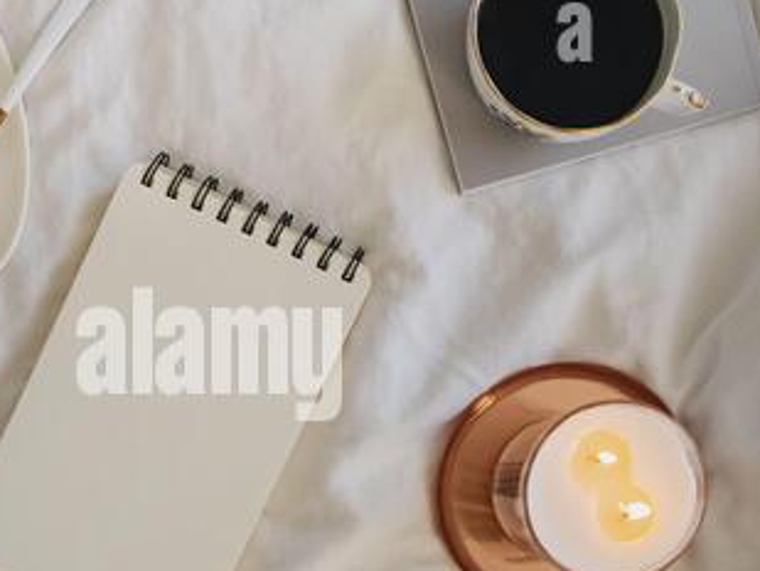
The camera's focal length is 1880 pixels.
Input: Quick check: how far is the candle in glass holder near <603, 491> from the spot at <340, 33>?
Output: 23.6 centimeters
Input: Calculate the distance from the spiral binding of notepad near <252, 217> to the white notepad near <153, 451>.
Output: 11.3 centimeters
Input: How far is the spiral binding of notepad near <252, 217> from where the picture was taken?
Output: 84.1 centimeters
Input: camera to the candle in glass holder near <603, 491> distance pls
Output: 78.8 centimeters
Input: Give me the depth of the white notepad near <153, 451>.
Output: 83.8 centimeters
Input: Checking: how far is the rose gold glass candle holder near <502, 483> from my camera right now?
Output: 80.8 centimeters
Input: Could you estimate how far the spot at <539, 372> is from the camera?
Output: 83.3 centimeters
